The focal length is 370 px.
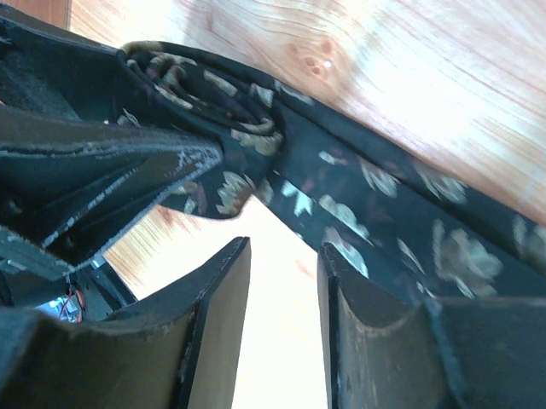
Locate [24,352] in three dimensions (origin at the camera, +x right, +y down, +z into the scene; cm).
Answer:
(-2.3, 1.4, 3.5)

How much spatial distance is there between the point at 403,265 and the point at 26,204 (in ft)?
0.492

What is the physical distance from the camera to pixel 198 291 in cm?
9.1

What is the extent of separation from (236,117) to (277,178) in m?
0.039

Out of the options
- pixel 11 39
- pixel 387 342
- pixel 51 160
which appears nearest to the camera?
pixel 387 342

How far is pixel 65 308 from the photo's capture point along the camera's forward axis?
409 mm

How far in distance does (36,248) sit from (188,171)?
2.51 inches

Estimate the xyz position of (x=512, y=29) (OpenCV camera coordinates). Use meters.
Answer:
(0.082, -0.060, 0.119)

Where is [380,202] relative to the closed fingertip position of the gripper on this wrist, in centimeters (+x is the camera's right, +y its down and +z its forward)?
(4.4, -1.8, 1.0)

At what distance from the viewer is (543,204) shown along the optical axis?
12.6 centimetres

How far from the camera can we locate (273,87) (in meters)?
0.185

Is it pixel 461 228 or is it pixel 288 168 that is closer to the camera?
pixel 461 228

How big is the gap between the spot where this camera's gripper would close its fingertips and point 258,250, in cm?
8.1

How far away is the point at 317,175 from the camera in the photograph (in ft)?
0.579

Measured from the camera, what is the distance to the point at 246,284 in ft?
0.465

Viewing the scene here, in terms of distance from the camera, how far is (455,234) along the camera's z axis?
142 mm

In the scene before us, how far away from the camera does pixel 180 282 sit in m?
0.099

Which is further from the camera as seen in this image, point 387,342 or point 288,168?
point 288,168

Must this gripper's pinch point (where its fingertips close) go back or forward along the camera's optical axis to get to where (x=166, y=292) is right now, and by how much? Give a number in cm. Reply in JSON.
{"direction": "back", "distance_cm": 5.6}

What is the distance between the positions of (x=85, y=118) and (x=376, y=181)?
0.146 metres

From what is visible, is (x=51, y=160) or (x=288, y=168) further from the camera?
(x=288, y=168)

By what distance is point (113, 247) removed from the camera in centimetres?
35.4

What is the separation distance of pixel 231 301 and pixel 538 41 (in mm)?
132

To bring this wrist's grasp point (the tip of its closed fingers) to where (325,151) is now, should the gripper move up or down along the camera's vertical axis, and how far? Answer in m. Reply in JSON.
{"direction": "up", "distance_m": 0.042}

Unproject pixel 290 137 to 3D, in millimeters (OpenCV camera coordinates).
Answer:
(9, -33, 180)

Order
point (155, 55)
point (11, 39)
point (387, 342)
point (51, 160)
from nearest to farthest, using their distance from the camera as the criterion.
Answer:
1. point (387, 342)
2. point (51, 160)
3. point (11, 39)
4. point (155, 55)

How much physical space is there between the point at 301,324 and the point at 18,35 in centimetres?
19.7
